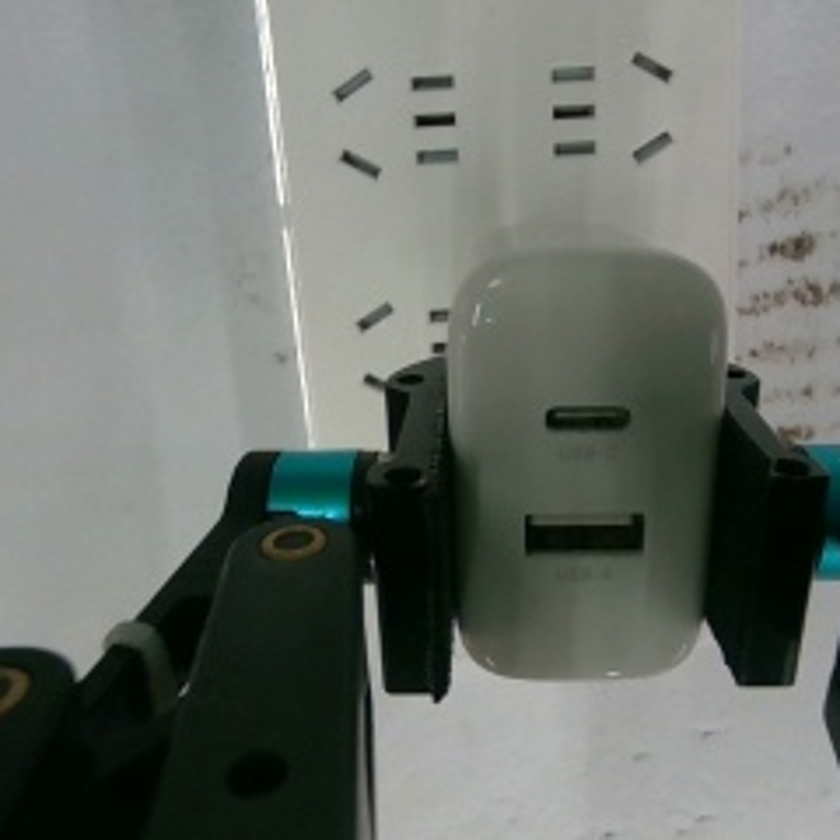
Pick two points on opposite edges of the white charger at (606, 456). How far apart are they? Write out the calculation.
True span ≈ 3.1 cm
Edge pixels: (456, 456), (715, 456)
Span in the image = 715 − 456 = 259 px
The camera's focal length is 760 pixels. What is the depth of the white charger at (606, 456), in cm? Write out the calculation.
Depth = focal length × true span / span in the image = 760 × 3.1 / 259 = 9.1 cm
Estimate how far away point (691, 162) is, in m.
0.139
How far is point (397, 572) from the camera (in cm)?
8.2
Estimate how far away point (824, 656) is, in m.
0.200
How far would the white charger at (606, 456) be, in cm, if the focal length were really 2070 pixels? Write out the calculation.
Depth = focal length × true span / span in the image = 2070 × 3.1 / 259 = 24.8 cm
